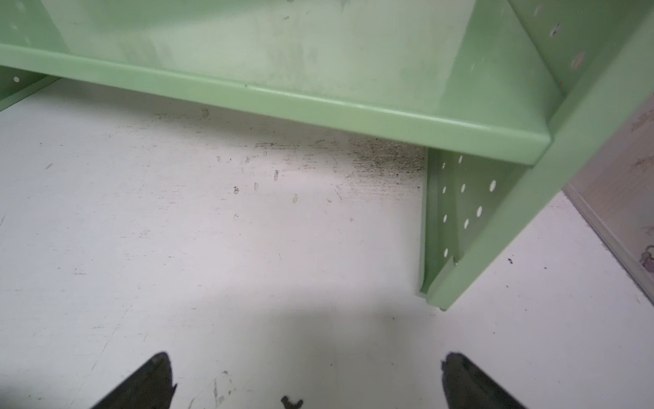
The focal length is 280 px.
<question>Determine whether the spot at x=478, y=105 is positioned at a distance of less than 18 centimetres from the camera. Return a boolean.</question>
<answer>True</answer>
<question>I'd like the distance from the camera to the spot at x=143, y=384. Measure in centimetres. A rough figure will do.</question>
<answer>7</answer>
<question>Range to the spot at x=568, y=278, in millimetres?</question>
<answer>204</answer>
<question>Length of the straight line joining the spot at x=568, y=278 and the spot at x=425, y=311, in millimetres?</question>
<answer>106</answer>
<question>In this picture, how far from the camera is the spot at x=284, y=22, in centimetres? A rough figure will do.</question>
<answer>14</answer>
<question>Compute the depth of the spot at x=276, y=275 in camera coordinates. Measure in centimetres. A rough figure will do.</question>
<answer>19</answer>
